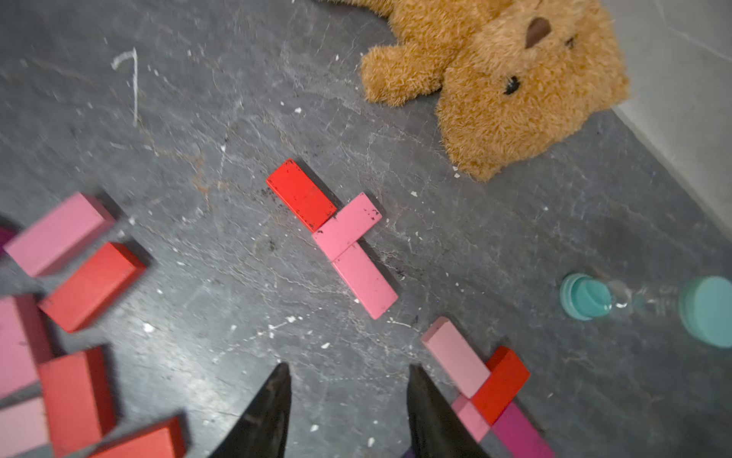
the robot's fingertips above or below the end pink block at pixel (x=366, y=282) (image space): below
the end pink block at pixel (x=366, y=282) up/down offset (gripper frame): down: 0.051 m
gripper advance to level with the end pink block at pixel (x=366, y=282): 0.121 m
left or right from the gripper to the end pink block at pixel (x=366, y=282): right
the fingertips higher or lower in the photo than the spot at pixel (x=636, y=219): lower
